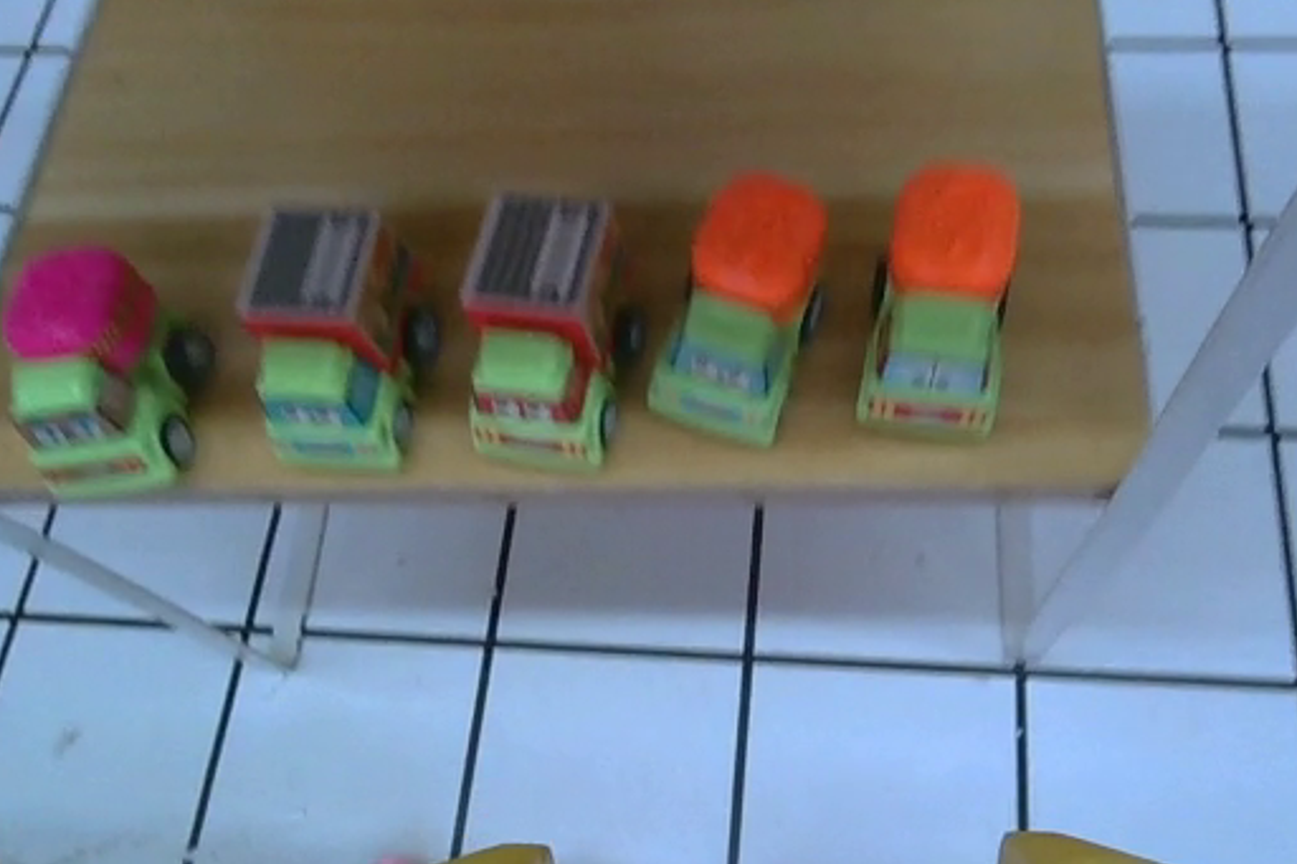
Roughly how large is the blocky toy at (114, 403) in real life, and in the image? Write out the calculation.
Real span ≈ 5.5 cm
Endpoints: (100, 247), (122, 491)
Span in the image = √((122 − 100)² + (491 − 247)²) = 245 px
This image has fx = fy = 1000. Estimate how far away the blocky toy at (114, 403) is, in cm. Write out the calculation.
Distance = focal length × real span ÷ span in the image = 1000 × 5.5 ÷ 245 = 22.4 cm
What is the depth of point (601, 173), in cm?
25.8
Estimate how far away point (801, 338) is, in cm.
22.7
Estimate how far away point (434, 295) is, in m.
0.247
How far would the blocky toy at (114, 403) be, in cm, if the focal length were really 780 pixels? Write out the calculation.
Distance = focal length × real span ÷ span in the image = 780 × 5.5 ÷ 245 = 17.5 cm
